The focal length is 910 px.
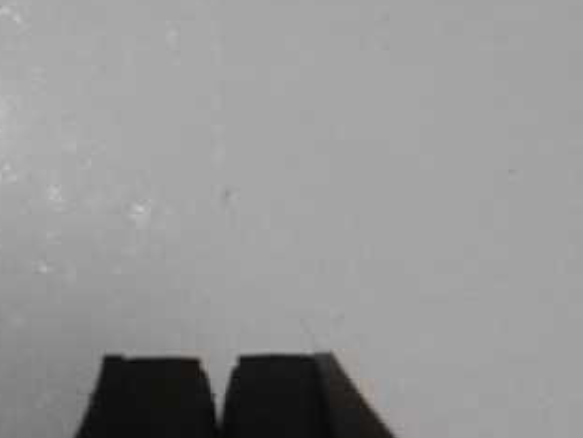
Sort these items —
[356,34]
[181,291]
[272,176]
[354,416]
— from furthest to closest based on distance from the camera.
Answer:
[356,34]
[272,176]
[181,291]
[354,416]

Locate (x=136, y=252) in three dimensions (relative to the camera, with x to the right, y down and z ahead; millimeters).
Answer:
(-56, 12, 329)

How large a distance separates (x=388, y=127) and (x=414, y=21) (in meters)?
0.053

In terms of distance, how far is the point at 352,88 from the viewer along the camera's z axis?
14.42 inches

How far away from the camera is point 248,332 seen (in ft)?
1.051

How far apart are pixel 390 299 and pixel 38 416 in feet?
0.418

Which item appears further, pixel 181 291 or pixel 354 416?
pixel 181 291

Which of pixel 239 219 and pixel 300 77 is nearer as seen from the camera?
pixel 239 219

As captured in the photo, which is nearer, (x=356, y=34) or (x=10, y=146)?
(x=10, y=146)

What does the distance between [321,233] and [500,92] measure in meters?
0.096

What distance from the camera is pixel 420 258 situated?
0.338 m

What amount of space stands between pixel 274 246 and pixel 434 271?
5.8 centimetres

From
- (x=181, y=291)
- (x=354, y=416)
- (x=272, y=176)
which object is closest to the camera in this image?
(x=354, y=416)

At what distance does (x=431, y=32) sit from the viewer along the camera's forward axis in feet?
1.249

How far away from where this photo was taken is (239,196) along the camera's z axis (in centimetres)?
34.2

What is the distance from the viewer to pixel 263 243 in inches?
13.18

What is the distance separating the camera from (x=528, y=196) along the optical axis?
1.155 feet

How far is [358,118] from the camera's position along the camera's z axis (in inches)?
14.20

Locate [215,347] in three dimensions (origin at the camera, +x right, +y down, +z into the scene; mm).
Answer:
(-26, 44, 317)

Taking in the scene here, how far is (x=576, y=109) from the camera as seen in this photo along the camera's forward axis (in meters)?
0.370

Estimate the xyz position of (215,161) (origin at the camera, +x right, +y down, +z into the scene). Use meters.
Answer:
(-0.029, -0.022, 0.347)
